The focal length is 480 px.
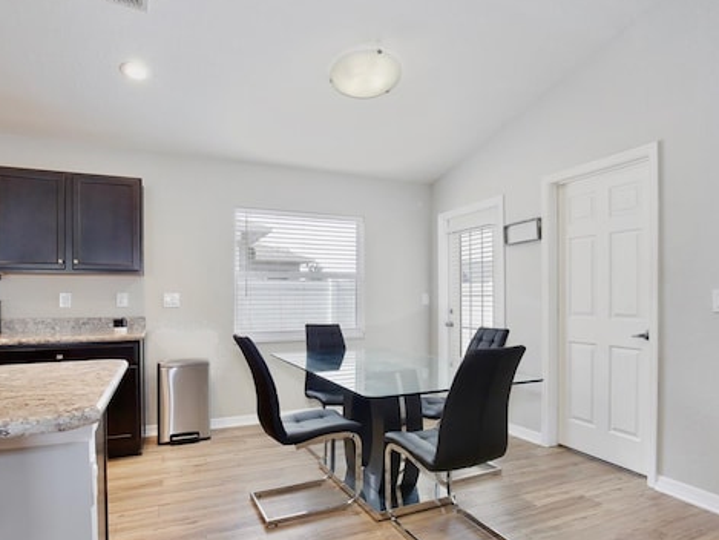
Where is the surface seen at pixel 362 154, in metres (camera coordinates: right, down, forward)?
(0.03, -1.04, 4.38)

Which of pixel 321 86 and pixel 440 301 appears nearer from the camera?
pixel 321 86

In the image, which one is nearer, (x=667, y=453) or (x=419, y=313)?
(x=667, y=453)

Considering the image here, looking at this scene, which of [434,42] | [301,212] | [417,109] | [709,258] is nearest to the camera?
[709,258]

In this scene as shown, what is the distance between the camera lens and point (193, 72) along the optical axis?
3204 millimetres

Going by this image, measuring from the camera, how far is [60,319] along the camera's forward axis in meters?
3.79

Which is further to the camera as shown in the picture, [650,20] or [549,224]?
[549,224]

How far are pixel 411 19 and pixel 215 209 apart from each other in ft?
7.54

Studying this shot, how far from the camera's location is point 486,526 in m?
2.25

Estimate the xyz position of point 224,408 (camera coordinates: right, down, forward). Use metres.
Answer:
(-1.17, 1.22, 4.18)

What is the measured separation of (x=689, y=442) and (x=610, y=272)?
45.2 inches

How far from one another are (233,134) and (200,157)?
51 centimetres

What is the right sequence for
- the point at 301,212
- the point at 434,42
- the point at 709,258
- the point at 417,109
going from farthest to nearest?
the point at 301,212
the point at 417,109
the point at 434,42
the point at 709,258

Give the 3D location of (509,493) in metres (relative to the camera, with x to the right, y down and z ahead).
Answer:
(0.88, 1.30, 2.71)

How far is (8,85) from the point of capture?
3.17 m

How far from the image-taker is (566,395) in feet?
11.6

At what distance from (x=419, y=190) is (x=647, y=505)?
348 cm

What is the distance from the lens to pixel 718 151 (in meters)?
2.54

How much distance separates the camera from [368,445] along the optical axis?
9.28ft

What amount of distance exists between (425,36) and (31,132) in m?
2.97

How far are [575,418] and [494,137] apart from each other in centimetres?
241

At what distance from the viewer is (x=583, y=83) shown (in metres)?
3.39

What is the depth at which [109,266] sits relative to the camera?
12.1 feet
